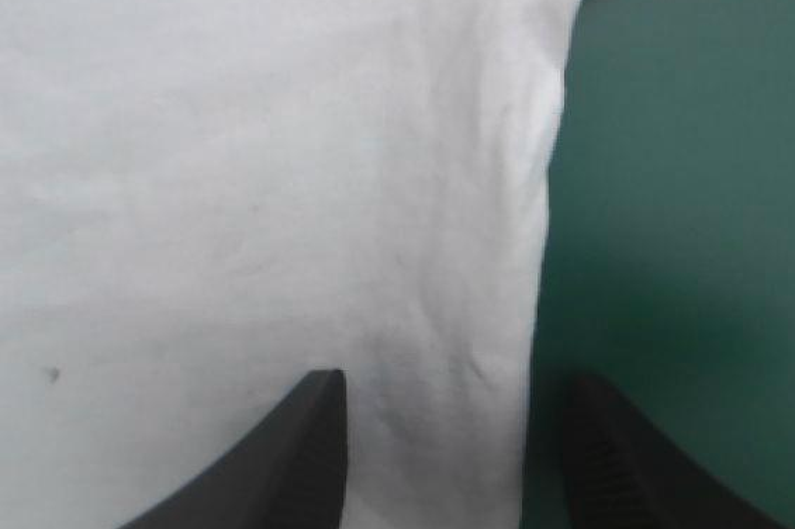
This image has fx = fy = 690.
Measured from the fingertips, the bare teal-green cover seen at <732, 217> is 5.8 centimeters away.
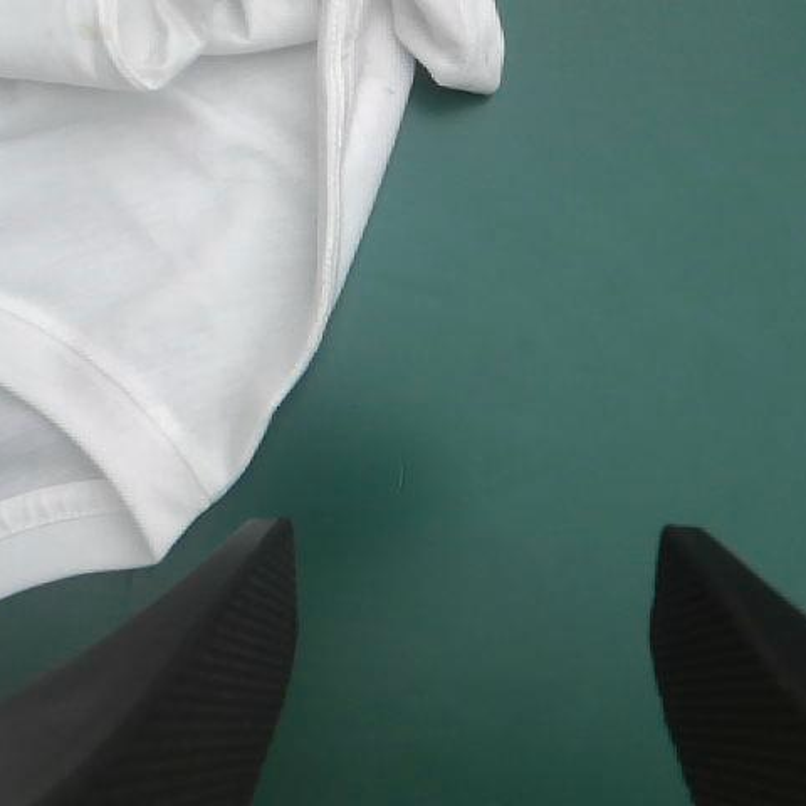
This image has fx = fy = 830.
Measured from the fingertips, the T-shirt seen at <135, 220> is 18.0 centimeters away.
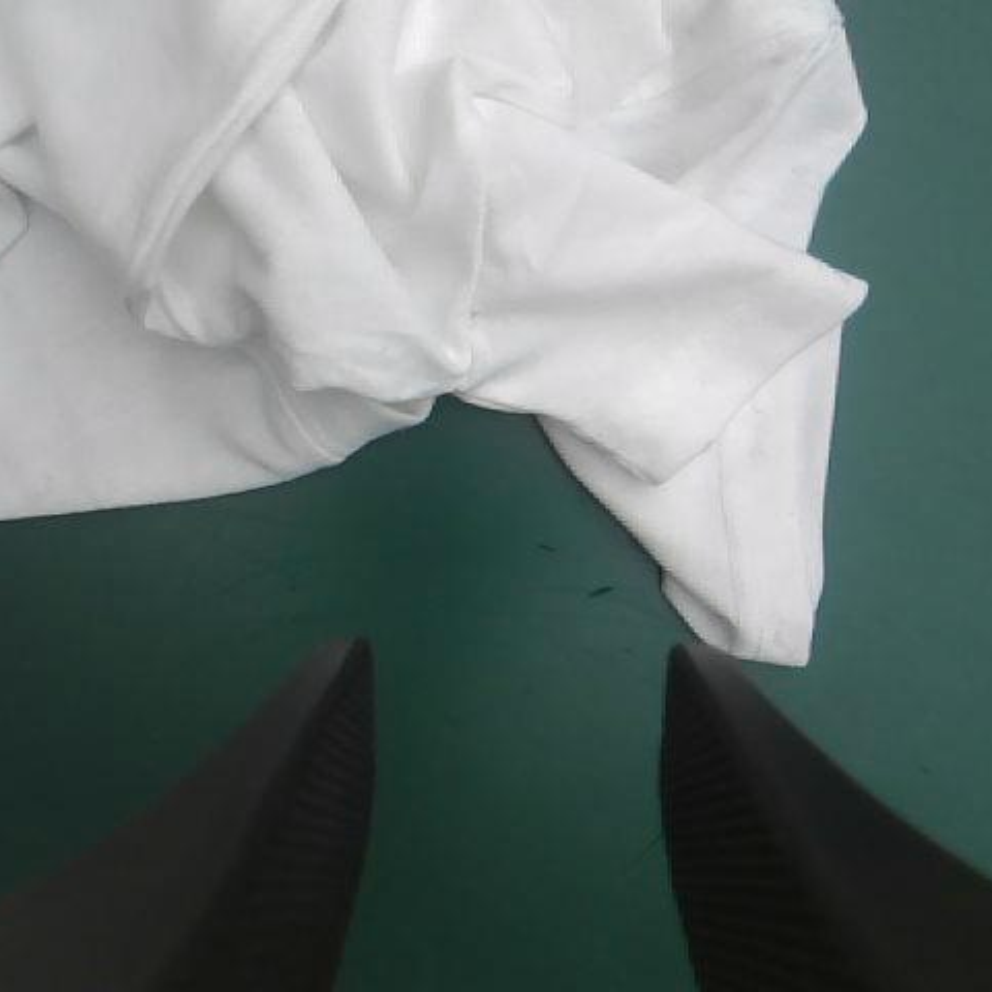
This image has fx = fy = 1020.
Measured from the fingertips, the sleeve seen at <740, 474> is 15.7 centimeters away.
